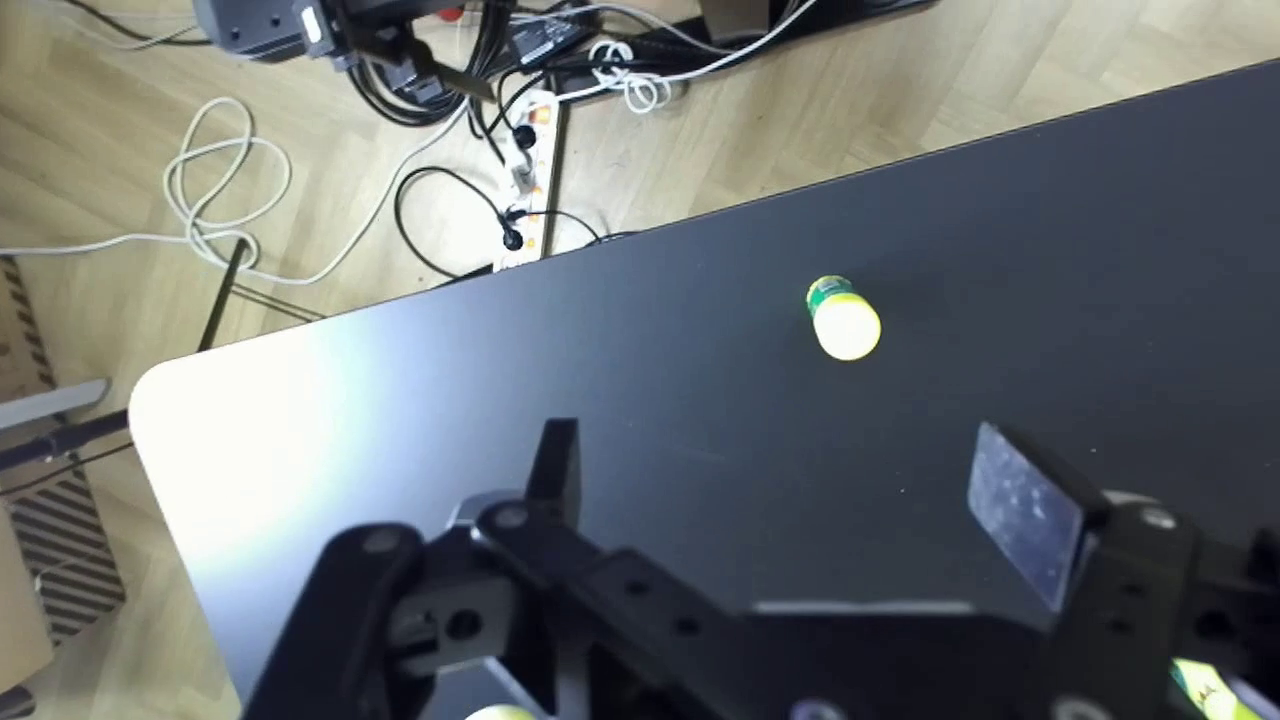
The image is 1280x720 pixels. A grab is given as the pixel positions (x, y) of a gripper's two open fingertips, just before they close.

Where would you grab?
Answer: [[800, 343], [885, 294]]

